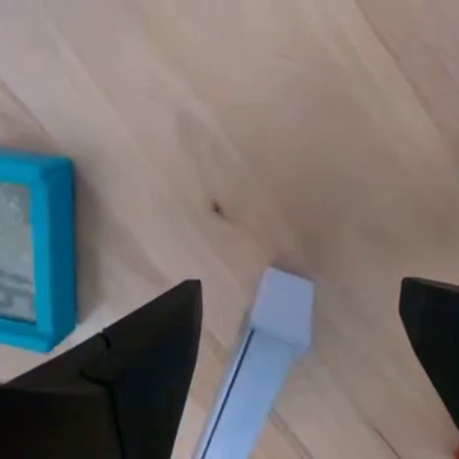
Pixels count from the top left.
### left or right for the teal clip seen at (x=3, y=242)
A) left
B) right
A) left

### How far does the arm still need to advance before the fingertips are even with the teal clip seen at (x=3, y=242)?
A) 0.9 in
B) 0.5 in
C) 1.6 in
A) 0.9 in

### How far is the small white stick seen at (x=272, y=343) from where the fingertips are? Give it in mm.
16 mm

